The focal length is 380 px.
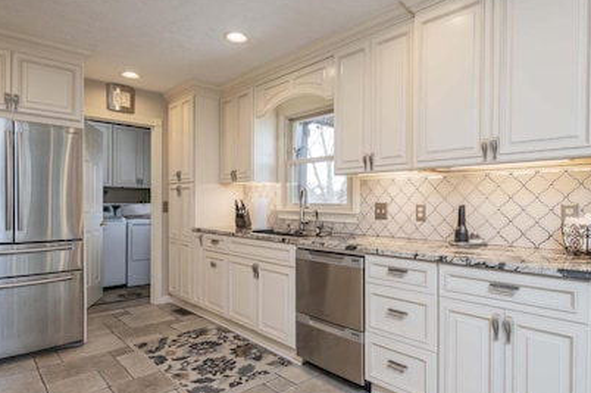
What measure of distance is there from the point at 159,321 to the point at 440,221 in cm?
287

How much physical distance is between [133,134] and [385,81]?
4.64 meters

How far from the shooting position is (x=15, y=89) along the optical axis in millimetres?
2910

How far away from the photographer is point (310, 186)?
3.60 metres

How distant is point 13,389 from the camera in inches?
93.6

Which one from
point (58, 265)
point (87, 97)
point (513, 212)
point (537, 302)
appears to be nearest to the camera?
point (537, 302)

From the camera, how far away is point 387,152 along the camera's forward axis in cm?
249

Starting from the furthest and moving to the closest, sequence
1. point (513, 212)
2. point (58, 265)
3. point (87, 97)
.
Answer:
point (87, 97), point (58, 265), point (513, 212)

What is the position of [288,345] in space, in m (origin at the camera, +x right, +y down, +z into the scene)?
(-0.05, 1.11, 2.77)

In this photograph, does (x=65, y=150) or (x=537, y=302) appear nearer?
(x=537, y=302)

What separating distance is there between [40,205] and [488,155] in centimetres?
315

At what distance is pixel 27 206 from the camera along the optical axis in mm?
2872

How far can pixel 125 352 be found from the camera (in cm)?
297

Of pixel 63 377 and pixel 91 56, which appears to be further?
pixel 91 56

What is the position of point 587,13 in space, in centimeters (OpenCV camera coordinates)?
(131, -81, 170)

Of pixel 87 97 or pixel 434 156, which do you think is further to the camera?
pixel 87 97

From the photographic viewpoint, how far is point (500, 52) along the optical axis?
1.95 metres

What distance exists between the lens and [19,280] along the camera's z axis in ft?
9.31

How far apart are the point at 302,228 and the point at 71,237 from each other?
1920 millimetres

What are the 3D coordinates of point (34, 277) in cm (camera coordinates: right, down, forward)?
(-201, 63, 291)

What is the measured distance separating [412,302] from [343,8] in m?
1.87

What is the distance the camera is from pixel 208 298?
368cm

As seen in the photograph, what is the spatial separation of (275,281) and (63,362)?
66.3 inches
